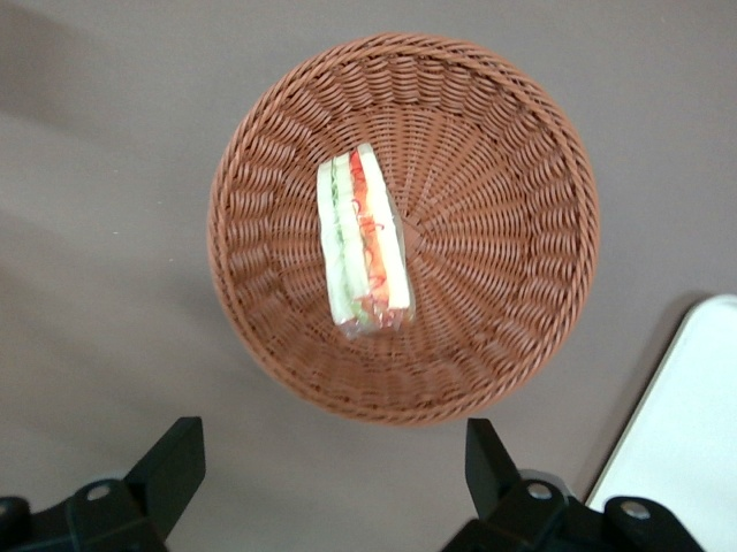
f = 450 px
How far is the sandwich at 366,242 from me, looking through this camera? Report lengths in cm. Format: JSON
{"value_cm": 28.6}
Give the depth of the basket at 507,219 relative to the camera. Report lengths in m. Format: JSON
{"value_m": 0.370}
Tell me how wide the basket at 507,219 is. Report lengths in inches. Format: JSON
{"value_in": 11.5}
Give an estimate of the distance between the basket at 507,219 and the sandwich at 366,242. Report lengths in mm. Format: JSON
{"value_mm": 145}
